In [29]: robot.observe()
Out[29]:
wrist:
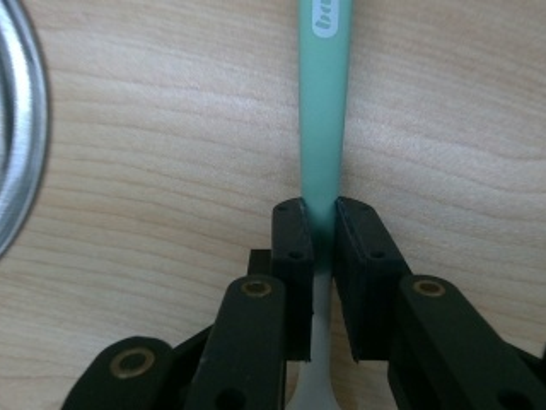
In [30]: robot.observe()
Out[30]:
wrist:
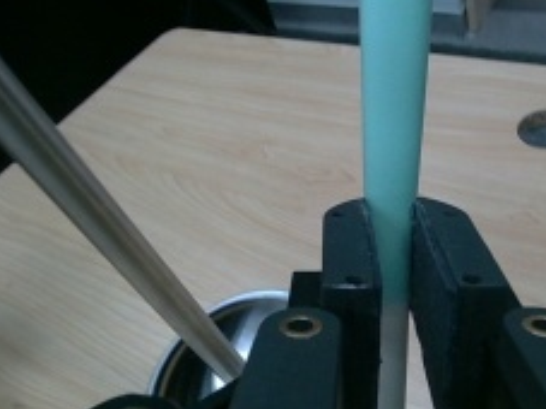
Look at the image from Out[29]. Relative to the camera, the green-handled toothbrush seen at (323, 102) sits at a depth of eight centimetres.
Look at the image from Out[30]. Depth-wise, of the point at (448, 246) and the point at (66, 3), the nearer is the point at (448, 246).
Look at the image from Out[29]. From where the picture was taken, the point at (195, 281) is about thirteen centimetres away.
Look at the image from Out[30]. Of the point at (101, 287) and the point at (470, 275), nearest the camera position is the point at (470, 275).
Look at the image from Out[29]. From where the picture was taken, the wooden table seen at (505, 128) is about eleven centimetres away.
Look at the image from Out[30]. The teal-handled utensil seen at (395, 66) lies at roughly eight centimetres from the camera.
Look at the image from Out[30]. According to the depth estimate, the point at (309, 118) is fifty-two centimetres from the camera.
